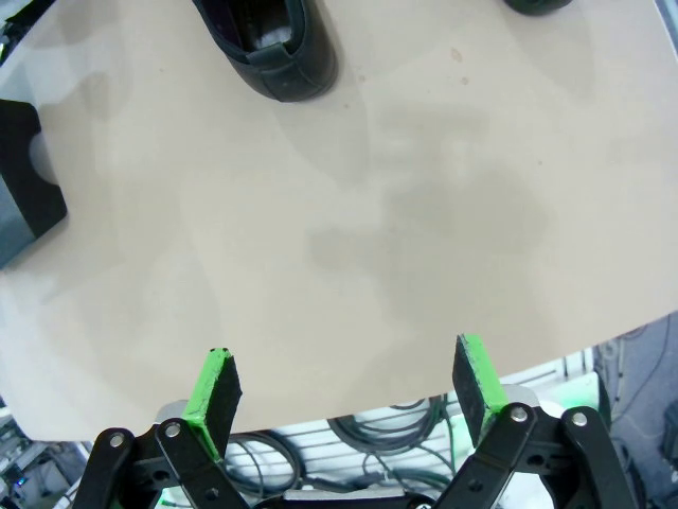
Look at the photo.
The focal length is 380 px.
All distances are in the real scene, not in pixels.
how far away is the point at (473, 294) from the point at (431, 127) around 14 cm
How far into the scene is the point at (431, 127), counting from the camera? around 29 cm
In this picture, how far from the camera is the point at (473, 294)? around 32 cm
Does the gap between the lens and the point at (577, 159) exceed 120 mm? yes
